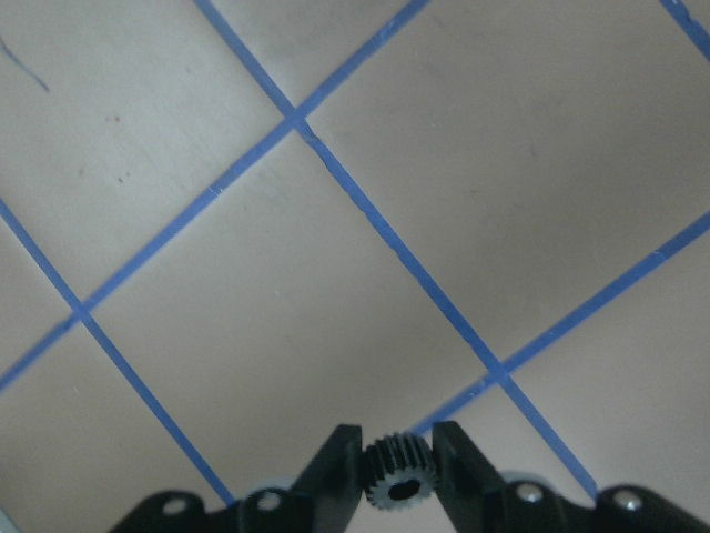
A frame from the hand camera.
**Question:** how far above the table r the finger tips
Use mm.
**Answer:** 228 mm

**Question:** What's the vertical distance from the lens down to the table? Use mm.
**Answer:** 381 mm

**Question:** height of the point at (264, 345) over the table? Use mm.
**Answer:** 0 mm

